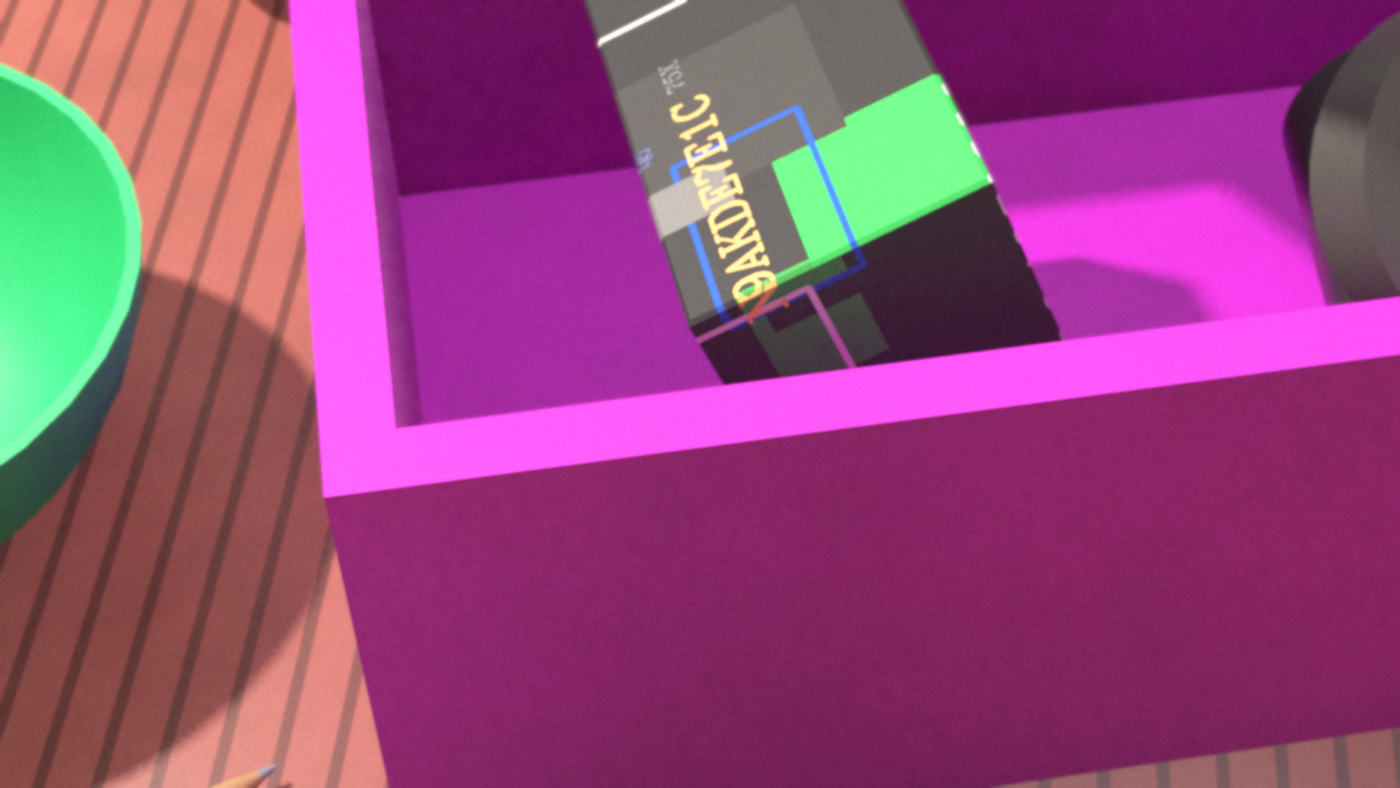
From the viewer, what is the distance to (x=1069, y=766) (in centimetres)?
49.2

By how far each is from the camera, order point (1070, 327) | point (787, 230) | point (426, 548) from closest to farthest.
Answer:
point (426, 548)
point (787, 230)
point (1070, 327)

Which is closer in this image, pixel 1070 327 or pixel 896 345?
pixel 896 345

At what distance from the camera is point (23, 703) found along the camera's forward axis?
512 mm

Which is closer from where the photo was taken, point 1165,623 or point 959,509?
point 959,509

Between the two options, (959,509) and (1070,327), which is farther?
(1070,327)

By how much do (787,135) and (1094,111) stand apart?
185 millimetres

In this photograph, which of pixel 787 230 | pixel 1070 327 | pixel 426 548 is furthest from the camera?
pixel 1070 327

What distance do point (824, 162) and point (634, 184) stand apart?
16.4cm

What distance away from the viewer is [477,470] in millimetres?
396

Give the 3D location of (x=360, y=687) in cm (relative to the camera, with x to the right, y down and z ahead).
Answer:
(-7.1, 6.2, 51.3)

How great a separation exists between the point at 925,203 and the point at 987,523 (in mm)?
57

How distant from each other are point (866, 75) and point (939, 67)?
0.478ft

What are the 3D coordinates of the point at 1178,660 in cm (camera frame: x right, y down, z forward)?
(9.2, 5.1, 46.9)

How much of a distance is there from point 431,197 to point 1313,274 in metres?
0.214

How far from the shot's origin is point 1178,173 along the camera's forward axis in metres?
0.603

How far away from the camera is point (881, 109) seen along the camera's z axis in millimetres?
449

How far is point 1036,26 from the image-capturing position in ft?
1.948

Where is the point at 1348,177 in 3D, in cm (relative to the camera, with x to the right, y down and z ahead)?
(12.2, -4.1, 46.0)

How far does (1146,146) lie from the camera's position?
0.610 m

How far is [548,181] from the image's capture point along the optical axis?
0.606 metres

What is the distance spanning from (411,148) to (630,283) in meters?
0.064

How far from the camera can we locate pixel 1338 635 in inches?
18.53
